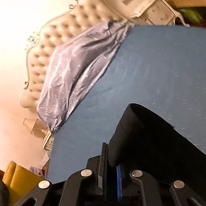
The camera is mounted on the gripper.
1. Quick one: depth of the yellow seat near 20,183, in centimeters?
94.9 cm
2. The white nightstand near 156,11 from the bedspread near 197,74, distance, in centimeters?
133.7 cm
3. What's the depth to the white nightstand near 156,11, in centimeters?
121.3 cm
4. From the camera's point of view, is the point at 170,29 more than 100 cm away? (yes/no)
No
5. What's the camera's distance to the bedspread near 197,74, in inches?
13.8 in
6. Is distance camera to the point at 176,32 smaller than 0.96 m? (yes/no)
Yes
